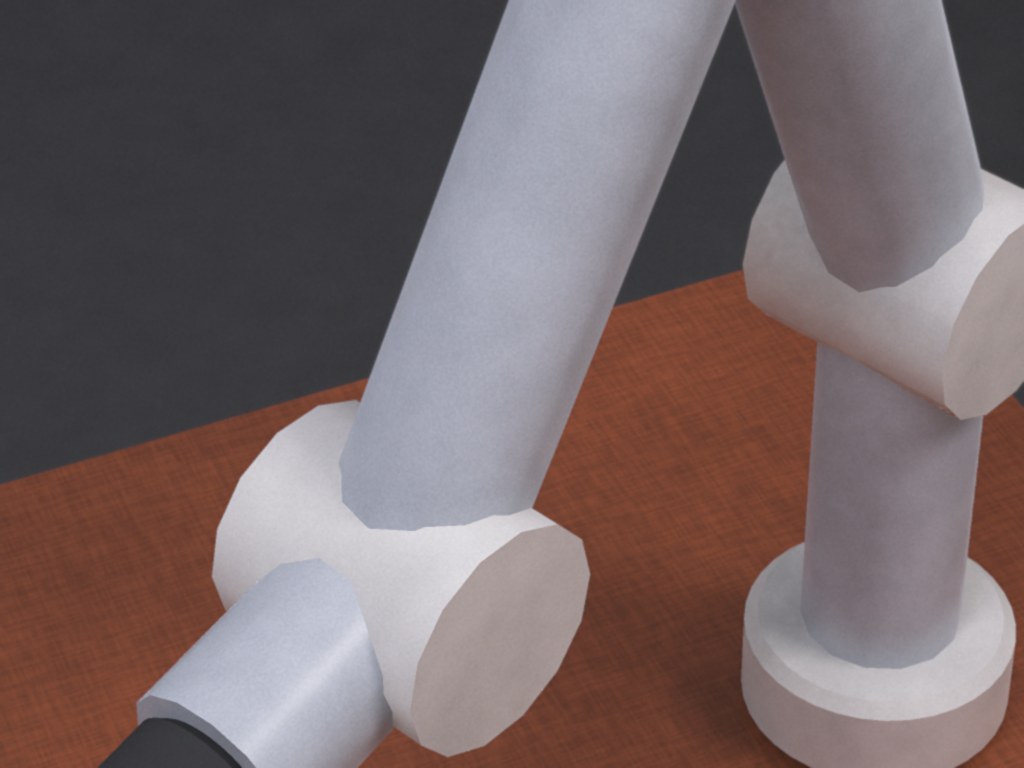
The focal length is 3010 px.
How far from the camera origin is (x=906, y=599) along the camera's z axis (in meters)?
0.883

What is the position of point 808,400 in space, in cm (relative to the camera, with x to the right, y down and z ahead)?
(10.3, 0.6, 105.0)

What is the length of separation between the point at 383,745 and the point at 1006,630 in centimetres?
19.4

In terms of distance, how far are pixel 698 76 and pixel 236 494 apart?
0.512ft

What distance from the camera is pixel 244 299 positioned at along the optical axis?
8.533 feet

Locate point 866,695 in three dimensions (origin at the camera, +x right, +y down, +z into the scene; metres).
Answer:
(0.105, 0.093, 0.894)

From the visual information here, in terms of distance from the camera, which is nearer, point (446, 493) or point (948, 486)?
point (446, 493)

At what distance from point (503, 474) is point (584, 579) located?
4.7cm

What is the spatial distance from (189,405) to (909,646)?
164.5 centimetres

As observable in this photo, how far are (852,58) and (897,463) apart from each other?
6.45 inches

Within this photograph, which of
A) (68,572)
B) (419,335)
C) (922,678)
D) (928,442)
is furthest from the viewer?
(68,572)

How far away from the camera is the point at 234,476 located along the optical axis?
102.5 centimetres

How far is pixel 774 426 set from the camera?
40.94 inches

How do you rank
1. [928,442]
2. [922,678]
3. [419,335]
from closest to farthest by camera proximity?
[419,335], [928,442], [922,678]

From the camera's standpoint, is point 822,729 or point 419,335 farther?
point 822,729

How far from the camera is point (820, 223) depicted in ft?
2.594

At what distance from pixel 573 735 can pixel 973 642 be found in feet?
0.414

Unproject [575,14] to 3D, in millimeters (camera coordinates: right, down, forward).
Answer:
(14, -81, 661)

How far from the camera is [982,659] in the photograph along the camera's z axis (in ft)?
2.966

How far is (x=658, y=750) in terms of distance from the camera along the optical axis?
925 mm

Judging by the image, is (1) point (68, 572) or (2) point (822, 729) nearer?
(2) point (822, 729)

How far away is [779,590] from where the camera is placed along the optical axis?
0.928 meters

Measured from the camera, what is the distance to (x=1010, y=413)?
104.3 cm
